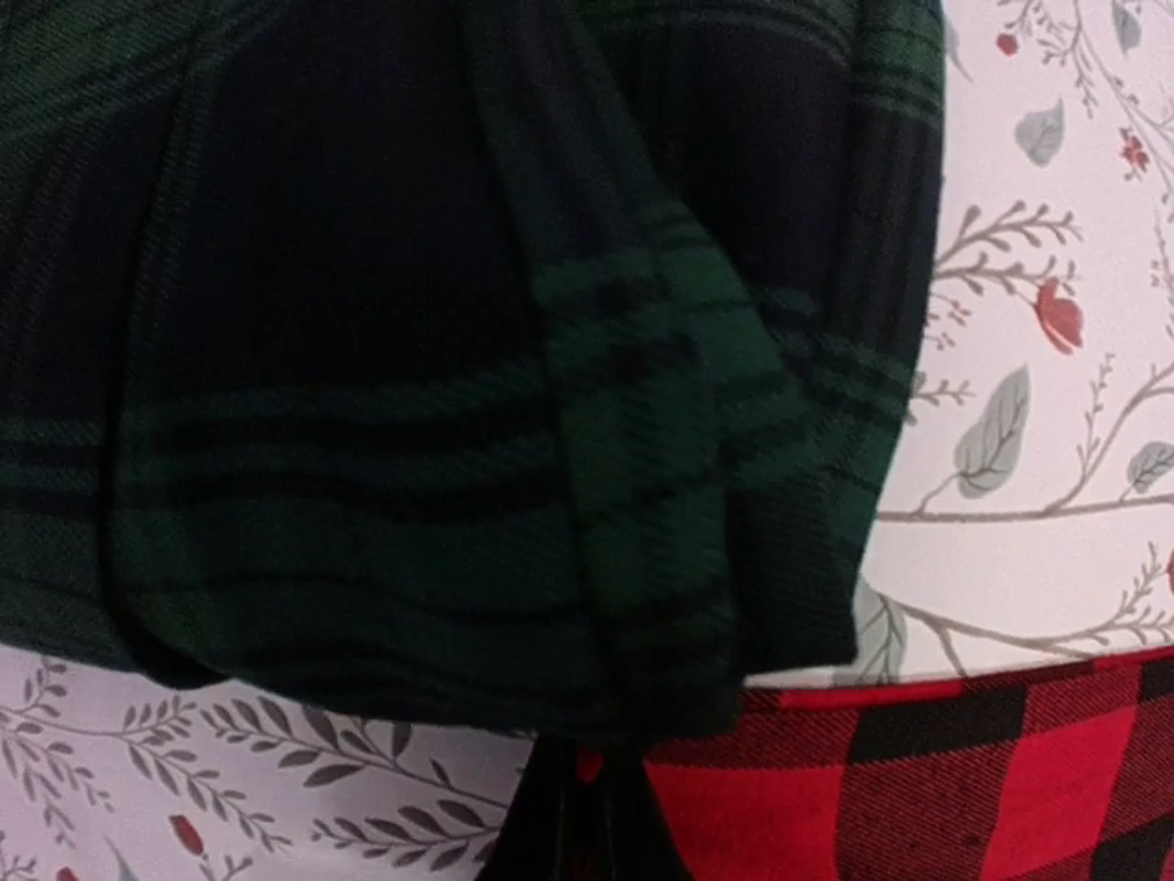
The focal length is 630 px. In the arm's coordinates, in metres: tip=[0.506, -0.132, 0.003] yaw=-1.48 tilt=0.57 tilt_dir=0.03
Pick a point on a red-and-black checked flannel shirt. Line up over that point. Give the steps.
Red-and-black checked flannel shirt: at (1033, 775)
Spot straight below the gripper: (583, 743)
Error right in the picture ≈ 0.096 m
Error up in the picture ≈ -0.021 m
Picture right, in the arm's axes = (cos(yaw), sin(yaw)) = (cos(-1.48), sin(-1.48)) = (0.091, -0.996)
Picture up, in the arm's axes = (-sin(yaw), cos(yaw)) = (0.996, 0.091)
Move = error right × picture right + error up × picture up = 0.096 × (0.091, -0.996) + (-0.021) × (0.996, 0.091) = (-0.012, -0.098) m
Target = tip + move = (0.506, -0.132) + (-0.012, -0.098) = (0.494, -0.230) m
Length of the move = √((-0.012)² + (-0.098)²) = 0.099 m
Lined up already (within 0.02 m)? 0.099 ≥ 0.02, so no
